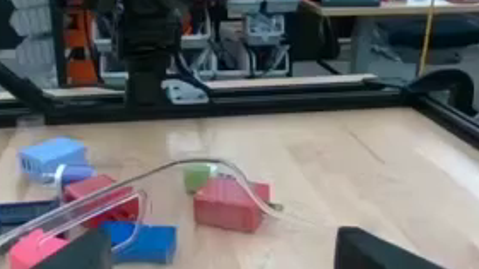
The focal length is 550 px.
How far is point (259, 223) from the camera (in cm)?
46.9
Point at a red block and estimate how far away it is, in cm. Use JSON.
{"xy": [224, 209], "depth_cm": 46.1}
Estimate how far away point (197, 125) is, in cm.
71.0
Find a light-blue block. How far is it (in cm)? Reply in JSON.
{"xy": [60, 151], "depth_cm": 57.9}
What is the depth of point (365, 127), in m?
0.681
